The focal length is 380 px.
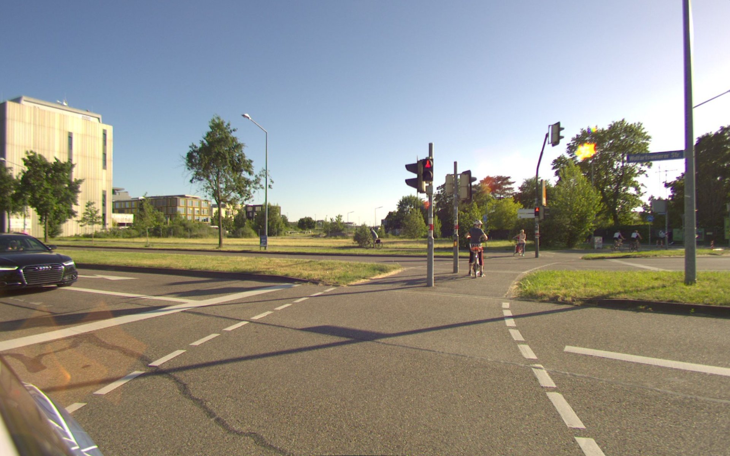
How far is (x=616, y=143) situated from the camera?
199 ft

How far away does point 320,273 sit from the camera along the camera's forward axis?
11.7 metres

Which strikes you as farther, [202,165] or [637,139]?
[637,139]

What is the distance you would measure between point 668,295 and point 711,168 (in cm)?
5832

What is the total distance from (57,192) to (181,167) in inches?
1030

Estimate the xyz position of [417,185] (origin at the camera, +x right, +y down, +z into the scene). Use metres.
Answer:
(1.44, -1.00, 9.37)

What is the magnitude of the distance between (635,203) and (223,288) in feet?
242

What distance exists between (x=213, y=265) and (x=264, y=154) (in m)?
18.5

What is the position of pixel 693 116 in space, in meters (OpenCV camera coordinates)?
(7.35, -2.35, 8.34)

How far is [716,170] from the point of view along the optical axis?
4817 cm

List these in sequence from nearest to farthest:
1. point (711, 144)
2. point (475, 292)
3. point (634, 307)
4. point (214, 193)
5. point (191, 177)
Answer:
1. point (634, 307)
2. point (475, 292)
3. point (214, 193)
4. point (191, 177)
5. point (711, 144)

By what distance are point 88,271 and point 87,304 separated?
25.1 feet

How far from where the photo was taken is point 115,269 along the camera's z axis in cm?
1387

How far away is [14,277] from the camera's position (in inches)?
375

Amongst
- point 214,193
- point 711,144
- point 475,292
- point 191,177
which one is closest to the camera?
point 475,292

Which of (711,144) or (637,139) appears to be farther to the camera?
(637,139)

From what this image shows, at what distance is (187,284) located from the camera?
10460mm

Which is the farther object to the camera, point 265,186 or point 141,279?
point 265,186

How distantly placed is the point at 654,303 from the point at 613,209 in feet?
227

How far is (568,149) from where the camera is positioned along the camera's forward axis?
67379 mm

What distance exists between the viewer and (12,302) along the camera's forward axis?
8072 mm

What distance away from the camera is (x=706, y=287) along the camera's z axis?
7.26 meters

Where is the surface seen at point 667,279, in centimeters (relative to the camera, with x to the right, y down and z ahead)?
(720, 119, 887)
